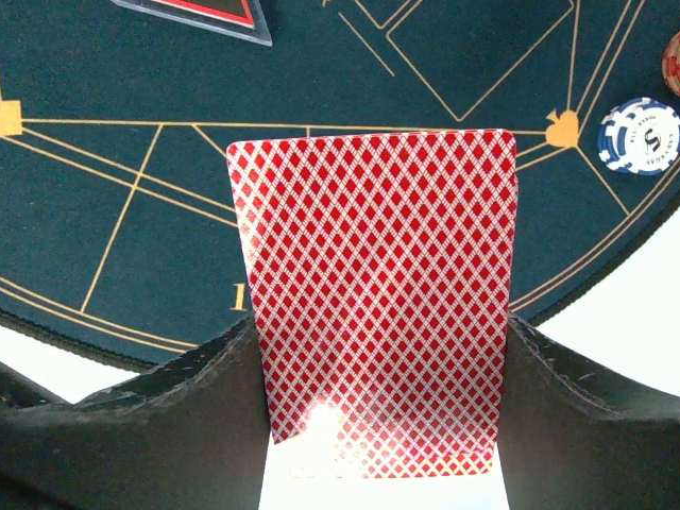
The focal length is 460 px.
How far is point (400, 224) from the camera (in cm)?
10.3
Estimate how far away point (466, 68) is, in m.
0.245
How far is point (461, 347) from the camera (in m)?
0.113
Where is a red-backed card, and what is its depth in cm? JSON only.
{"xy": [375, 213], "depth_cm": 10.3}
